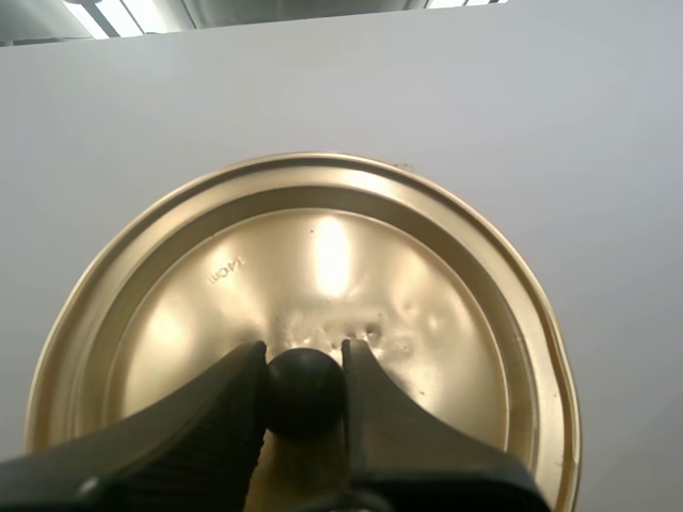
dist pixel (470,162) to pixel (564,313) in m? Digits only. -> 0.178
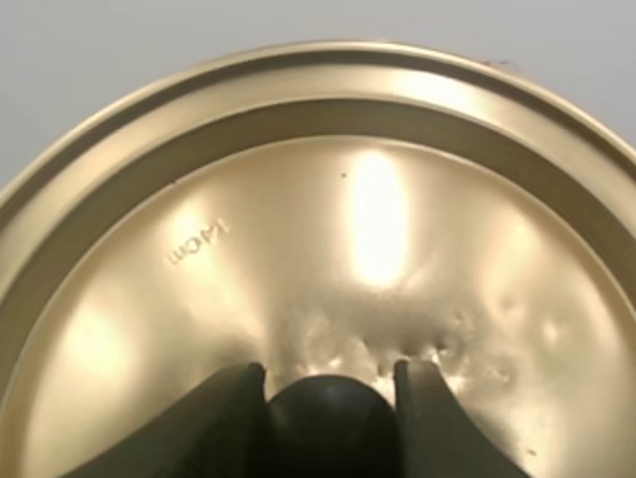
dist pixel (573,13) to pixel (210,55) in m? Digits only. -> 0.217
